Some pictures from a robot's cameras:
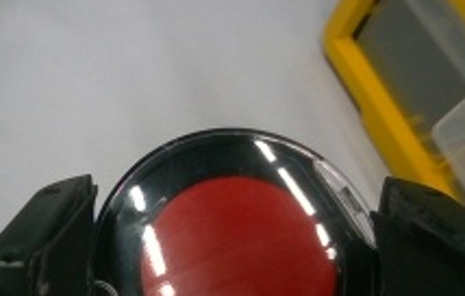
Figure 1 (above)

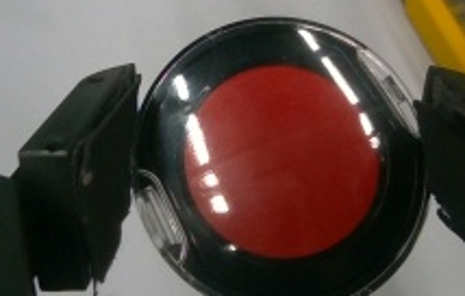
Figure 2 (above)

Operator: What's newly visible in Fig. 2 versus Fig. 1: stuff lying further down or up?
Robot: down
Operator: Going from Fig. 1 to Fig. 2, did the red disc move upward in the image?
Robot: yes
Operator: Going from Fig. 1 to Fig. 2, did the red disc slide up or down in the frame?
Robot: up
